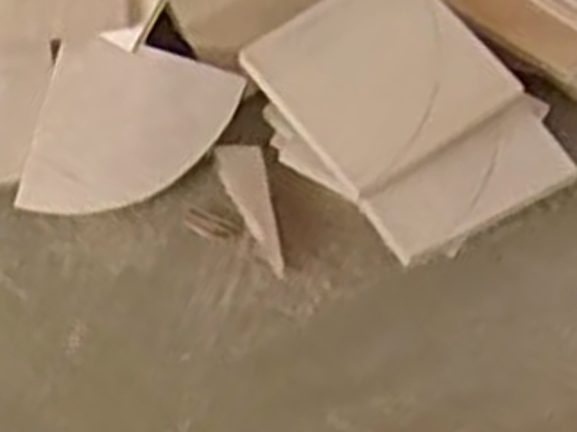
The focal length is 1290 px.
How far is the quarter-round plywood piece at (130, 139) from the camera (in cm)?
67.0
